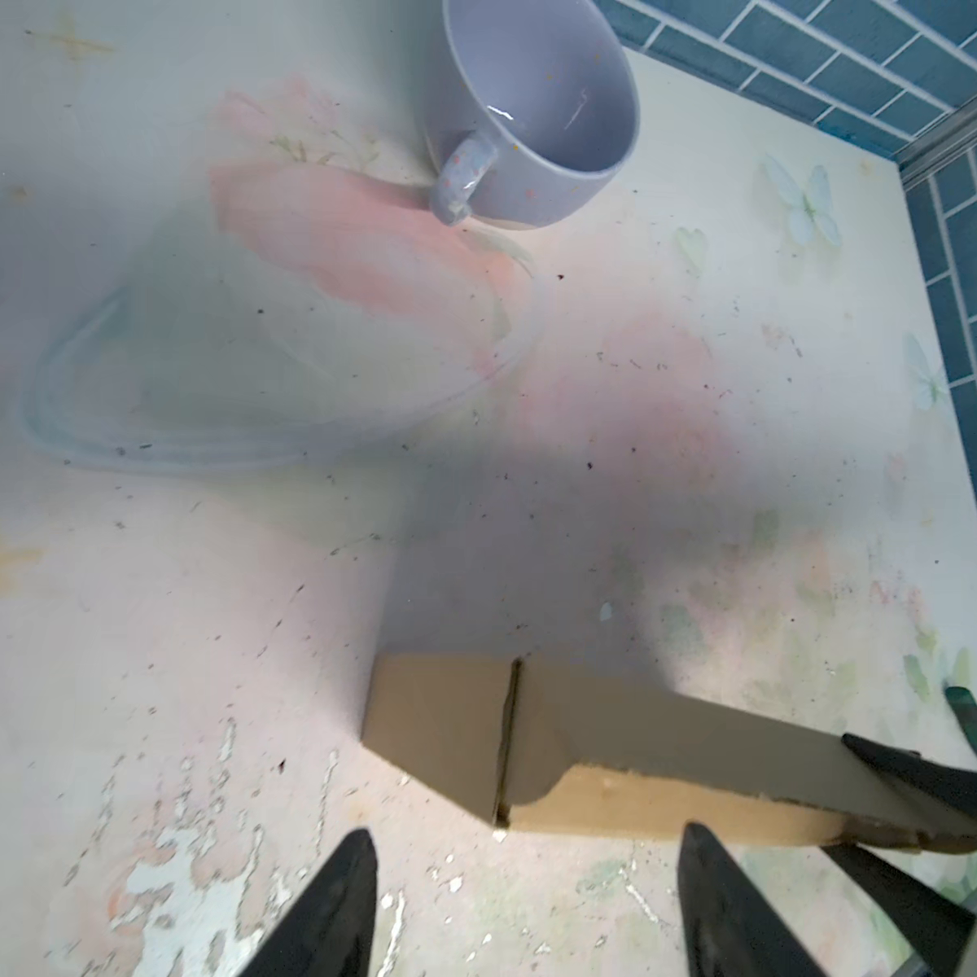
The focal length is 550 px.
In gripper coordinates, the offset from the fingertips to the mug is 0.010 meters right, 0.162 meters up and 0.356 meters forward.
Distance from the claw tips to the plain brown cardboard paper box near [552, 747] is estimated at 0.039 meters.
